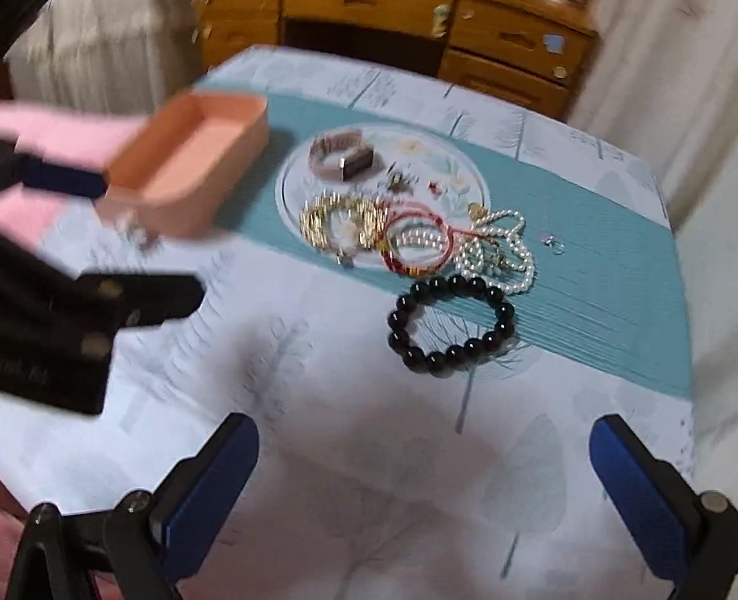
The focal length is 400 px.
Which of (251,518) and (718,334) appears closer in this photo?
(251,518)

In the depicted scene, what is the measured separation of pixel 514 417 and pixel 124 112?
175.7 cm

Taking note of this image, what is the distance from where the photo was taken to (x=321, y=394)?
25.6 centimetres

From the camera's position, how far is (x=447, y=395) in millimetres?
259

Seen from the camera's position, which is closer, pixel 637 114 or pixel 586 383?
pixel 586 383

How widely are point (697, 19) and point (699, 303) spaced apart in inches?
18.63

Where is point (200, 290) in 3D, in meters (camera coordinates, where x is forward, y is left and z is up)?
(0.142, 0.065, 0.004)

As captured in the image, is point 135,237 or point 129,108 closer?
point 135,237

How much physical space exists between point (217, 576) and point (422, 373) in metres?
0.197

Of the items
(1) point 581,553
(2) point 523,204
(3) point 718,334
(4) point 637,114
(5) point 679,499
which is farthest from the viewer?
(4) point 637,114

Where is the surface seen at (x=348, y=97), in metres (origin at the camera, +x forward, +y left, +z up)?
(0.456, 0.033, 0.257)

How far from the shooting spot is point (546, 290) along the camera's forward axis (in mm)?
311

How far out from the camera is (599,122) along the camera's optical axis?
0.574 m

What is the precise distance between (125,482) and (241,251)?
202 millimetres

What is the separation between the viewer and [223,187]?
335 mm

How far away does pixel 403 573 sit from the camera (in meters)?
0.195

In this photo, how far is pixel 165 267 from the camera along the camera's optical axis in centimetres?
30.3

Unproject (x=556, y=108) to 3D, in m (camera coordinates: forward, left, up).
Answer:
(0.861, -0.473, 0.508)

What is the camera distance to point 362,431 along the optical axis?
0.798 feet

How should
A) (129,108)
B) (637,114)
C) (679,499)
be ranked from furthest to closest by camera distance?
(129,108)
(637,114)
(679,499)

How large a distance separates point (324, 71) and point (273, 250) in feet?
1.096

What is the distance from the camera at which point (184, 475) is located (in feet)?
0.268

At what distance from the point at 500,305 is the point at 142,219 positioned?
12.17 inches
